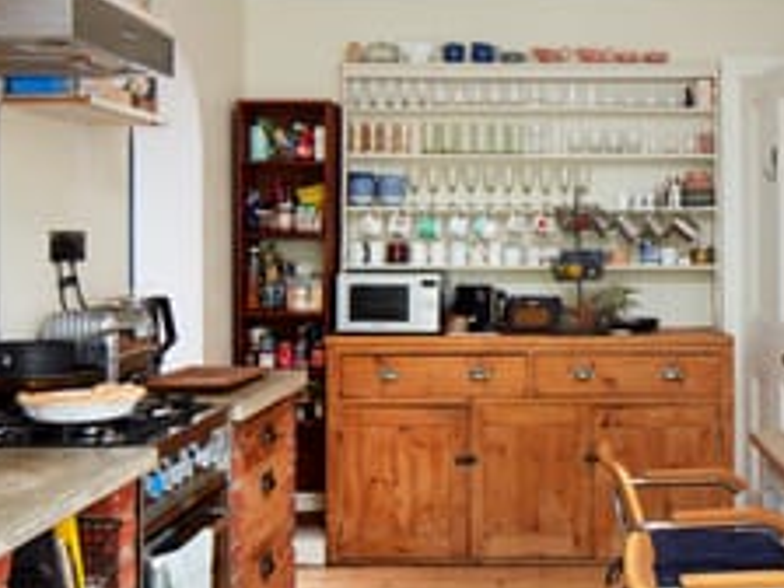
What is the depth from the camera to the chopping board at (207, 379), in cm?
367.8
